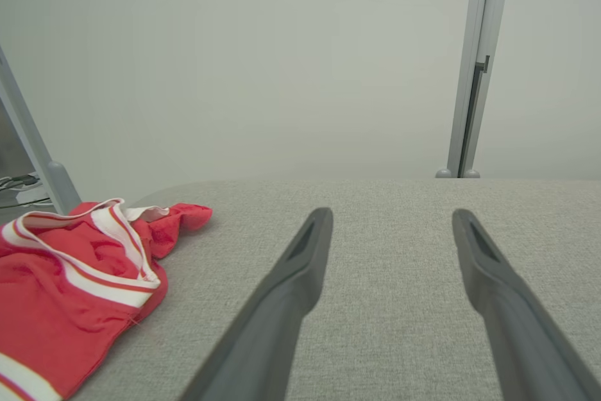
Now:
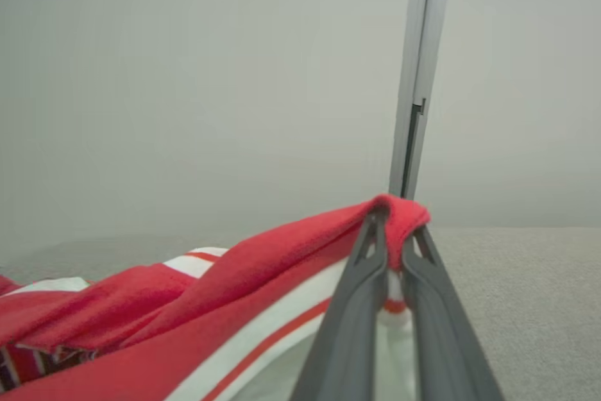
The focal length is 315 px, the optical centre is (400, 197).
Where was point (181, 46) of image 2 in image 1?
[264, 16]
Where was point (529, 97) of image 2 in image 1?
[598, 51]
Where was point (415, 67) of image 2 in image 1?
[480, 24]
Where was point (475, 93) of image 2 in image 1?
[541, 48]
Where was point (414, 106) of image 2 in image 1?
[477, 65]
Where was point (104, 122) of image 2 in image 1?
[200, 89]
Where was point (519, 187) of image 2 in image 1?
[584, 147]
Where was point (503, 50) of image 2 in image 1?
[571, 1]
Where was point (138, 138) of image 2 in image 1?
[228, 103]
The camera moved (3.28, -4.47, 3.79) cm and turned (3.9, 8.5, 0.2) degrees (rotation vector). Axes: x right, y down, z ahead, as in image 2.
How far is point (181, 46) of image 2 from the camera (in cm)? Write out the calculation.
Same point in image 1: (264, 16)
Lens distortion: too large to triangulate
Estimated depth ≈ 53.6 cm
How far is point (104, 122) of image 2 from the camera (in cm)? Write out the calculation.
Same point in image 1: (200, 89)
Lens distortion: too large to triangulate
Estimated depth ≈ 56.6 cm
